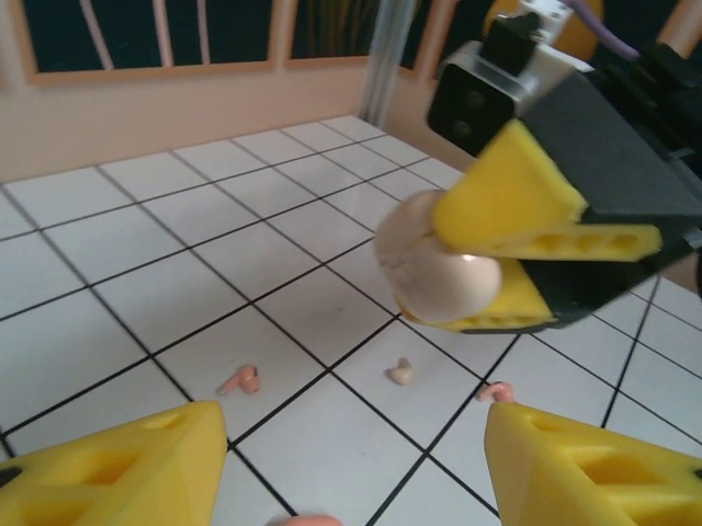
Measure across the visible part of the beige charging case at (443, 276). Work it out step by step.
Actual span ≈ 4.4 cm
Opposite edges: (391, 209), (473, 314)
Span in pixels = √((473 - 391)² + (314 - 209)²) = 133 px
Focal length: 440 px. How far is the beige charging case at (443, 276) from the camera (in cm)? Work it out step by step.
Depth = focal length · actual span / span in pixels = 440 · 4.4 / 133 = 14.6 cm
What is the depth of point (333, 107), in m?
0.821
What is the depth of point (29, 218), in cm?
43.0
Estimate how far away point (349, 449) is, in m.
0.312
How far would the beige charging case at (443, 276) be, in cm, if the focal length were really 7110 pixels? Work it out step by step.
Depth = focal length · actual span / span in pixels = 7110 · 4.4 / 133 = 235.2 cm
